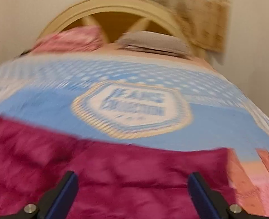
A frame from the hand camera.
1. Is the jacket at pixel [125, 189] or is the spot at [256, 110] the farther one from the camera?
The spot at [256, 110].
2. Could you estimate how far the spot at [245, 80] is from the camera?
169.6 cm.
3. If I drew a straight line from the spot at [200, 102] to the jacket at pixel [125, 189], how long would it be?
45.4 cm.
